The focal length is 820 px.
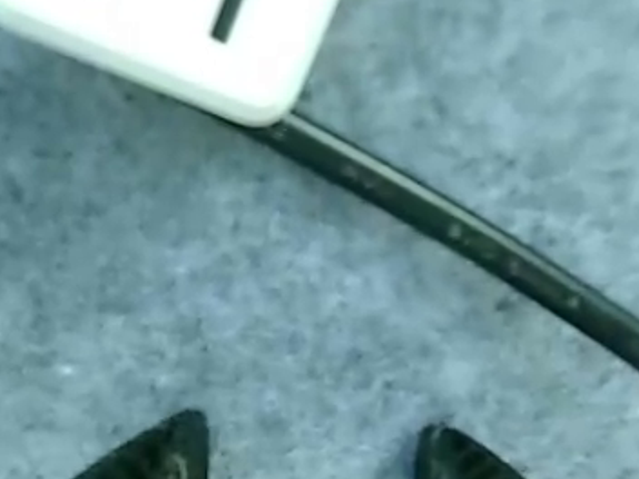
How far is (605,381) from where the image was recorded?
0.12 metres

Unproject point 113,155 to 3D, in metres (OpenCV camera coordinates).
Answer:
(-0.026, -0.011, 0.104)

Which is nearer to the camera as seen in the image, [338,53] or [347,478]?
[338,53]

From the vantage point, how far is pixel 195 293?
112 millimetres

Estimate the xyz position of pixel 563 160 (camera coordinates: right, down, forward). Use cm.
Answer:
(3.0, -1.0, 10.5)

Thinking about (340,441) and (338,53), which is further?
(340,441)

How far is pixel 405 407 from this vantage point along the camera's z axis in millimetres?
120

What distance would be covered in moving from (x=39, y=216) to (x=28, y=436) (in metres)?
0.04

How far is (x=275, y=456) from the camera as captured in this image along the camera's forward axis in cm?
12.4

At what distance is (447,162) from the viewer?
0.342 ft

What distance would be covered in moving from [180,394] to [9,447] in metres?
0.03

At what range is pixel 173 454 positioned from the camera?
0.11 metres

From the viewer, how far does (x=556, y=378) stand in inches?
4.65

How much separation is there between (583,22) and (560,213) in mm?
23

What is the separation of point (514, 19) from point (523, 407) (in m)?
0.06

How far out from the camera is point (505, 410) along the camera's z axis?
12.0 cm

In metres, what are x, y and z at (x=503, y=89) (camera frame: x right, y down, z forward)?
(0.022, -0.018, 0.101)

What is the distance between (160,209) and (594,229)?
5.6 centimetres

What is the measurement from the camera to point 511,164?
105 millimetres

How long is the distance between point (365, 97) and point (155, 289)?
0.04 metres
